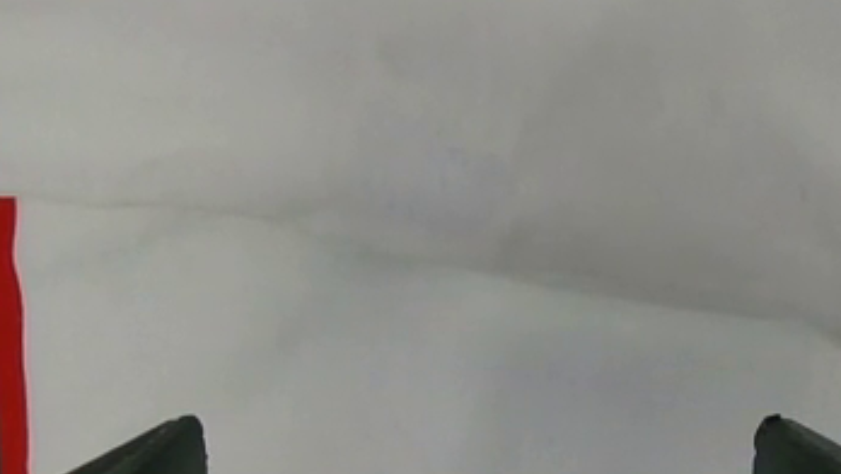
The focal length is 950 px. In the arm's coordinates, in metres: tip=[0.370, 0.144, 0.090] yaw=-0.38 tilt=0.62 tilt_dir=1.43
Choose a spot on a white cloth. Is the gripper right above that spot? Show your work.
White cloth: pixel (663, 20)
Going straight down, the gripper lands at: (533, 314)
Offset right in the picture ≈ 0.027 m
Offset up in the picture ≈ 0.066 m
Picture right, in the arm's axes = (cos(yaw), sin(yaw)) = (cos(-0.38), sin(-0.38)) = (0.929, -0.371)
Picture up, in the arm's axes = (-sin(yaw), cos(yaw)) = (0.371, 0.929)
Move = offset right × picture right + offset up × picture up = 0.027 × (0.929, -0.371) + 0.066 × (0.371, 0.929) = (0.050, 0.051) m
Goal = tip + move = (0.370, 0.144) + (0.050, 0.051) = (0.420, 0.195) m
Distance to move = √(0.050² + 0.051²) = 0.071 m
Lined up (within 0.02 m)? 0.071 ≥ 0.02, so no
